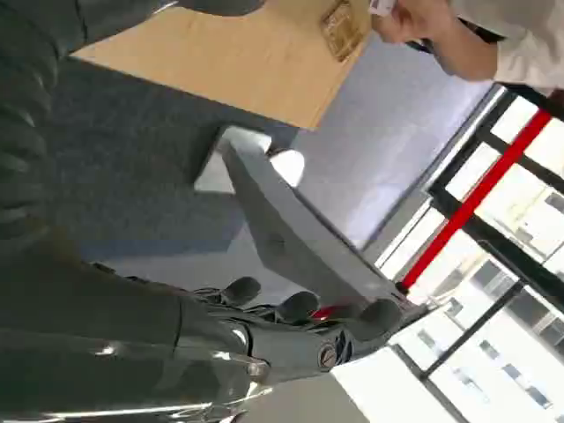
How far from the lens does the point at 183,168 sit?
1.725m

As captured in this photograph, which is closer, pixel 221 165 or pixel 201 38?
pixel 201 38

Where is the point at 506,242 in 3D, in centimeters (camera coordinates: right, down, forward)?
(180.2, 25.1, 295.9)

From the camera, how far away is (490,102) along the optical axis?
2.869 meters

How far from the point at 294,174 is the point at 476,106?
1.857 meters

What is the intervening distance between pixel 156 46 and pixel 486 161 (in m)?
3.416

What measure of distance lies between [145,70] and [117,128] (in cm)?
105.7

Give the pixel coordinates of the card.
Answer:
(382, 8)

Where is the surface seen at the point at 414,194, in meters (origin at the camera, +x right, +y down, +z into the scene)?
(1.259, -0.163, 3.554)

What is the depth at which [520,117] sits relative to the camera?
290.1cm

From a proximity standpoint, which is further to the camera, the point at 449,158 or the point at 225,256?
the point at 449,158

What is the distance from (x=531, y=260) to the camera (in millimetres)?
2808

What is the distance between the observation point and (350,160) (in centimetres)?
252.5

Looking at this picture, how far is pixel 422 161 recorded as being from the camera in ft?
10.624

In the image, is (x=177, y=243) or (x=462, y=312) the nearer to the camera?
(x=177, y=243)

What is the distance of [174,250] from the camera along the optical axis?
2076 mm

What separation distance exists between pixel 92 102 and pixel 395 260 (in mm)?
3379

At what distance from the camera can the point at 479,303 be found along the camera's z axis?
3.288 meters
